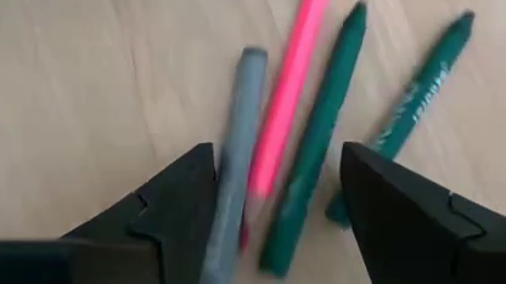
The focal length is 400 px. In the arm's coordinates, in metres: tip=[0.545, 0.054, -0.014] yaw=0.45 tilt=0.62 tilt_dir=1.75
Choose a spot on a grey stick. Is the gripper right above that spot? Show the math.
Grey stick: at (234, 157)
Going straight down, the gripper lands at: (276, 159)
Gap right in the picture ≈ -0.014 m
Gap up in the picture ≈ -0.001 m
Picture right, in the arm's axes = (cos(yaw), sin(yaw)) = (cos(0.45), sin(0.45)) = (0.900, 0.435)
Picture up, in the arm's axes = (-sin(yaw), cos(yaw)) = (-0.435, 0.900)
Move = gap right * picture right + gap up * picture up = -0.014 * (0.900, 0.435) + (-0.001) * (-0.435, 0.900) = (-0.012, -0.007) m
Goal = tip + move = (0.545, 0.054) + (-0.012, -0.007) = (0.533, 0.047) m
Distance to move = sqrt((-0.012)^2 + (-0.007)^2) = 0.014 m
Lined up (within 0.02 m)? 0.014 < 0.02, so yes
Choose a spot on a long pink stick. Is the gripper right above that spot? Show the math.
Long pink stick: at (303, 30)
Going straight down, the gripper lands at: (276, 159)
Gap right in the picture ≈ 0.005 m
Gap up in the picture ≈ 0.033 m
Picture right, in the arm's axes = (cos(yaw), sin(yaw)) = (cos(0.45), sin(0.45)) = (0.900, 0.435)
Picture up, in the arm's axes = (-sin(yaw), cos(yaw)) = (-0.435, 0.900)
Move = gap right * picture right + gap up * picture up = 0.005 * (0.900, 0.435) + 0.033 * (-0.435, 0.900) = (-0.010, 0.032) m
Goal = tip + move = (0.545, 0.054) + (-0.010, 0.032) = (0.535, 0.086) m
Distance to move = sqrt((-0.010)^2 + 0.032^2) = 0.034 m
Lined up (within 0.02 m)? 0.034 >= 0.02, so no
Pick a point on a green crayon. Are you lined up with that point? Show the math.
Green crayon: at (315, 157)
Going straight down, the gripper lands at: (276, 159)
Gap right in the picture ≈ 0.008 m
Gap up in the picture ≈ 0.000 m
Picture right, in the arm's axes = (cos(yaw), sin(yaw)) = (cos(0.45), sin(0.45)) = (0.900, 0.435)
Picture up, in the arm's axes = (-sin(yaw), cos(yaw)) = (-0.435, 0.900)
Move = gap right * picture right + gap up * picture up = 0.008 * (0.900, 0.435) + 0.000 * (-0.435, 0.900) = (0.007, 0.003) m
Goal = tip + move = (0.545, 0.054) + (0.007, 0.003) = (0.552, 0.057) m
Distance to move = sqrt(0.007^2 + 0.003^2) = 0.008 m
Lined up (within 0.02 m)? 0.008 < 0.02, so yes
